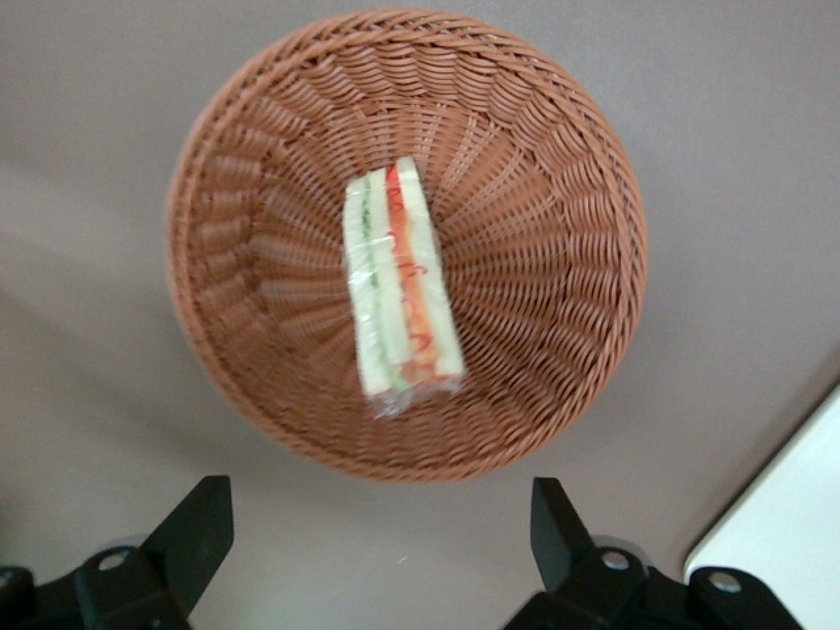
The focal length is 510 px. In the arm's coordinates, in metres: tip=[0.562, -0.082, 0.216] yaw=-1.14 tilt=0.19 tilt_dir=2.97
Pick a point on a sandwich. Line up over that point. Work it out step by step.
Sandwich: at (398, 286)
Where the gripper would land: (416, 372)
Error right in the picture ≈ -0.013 m
Error up in the picture ≈ 0.034 m
Picture right, in the arm's axes = (cos(yaw), sin(yaw)) = (cos(-1.14), sin(-1.14)) = (0.418, -0.909)
Picture up, in the arm's axes = (-sin(yaw), cos(yaw)) = (0.909, 0.418)
Move = error right × picture right + error up × picture up = -0.013 × (0.418, -0.909) + 0.034 × (0.909, 0.418) = (0.025, 0.026) m
New position = tip + move = (0.562, -0.082) + (0.025, 0.026) = (0.587, -0.056) m
Length of the move = √(0.025² + 0.026²) = 0.036 m
Lined up already (within 0.02 m)? 0.036 ≥ 0.02, so no
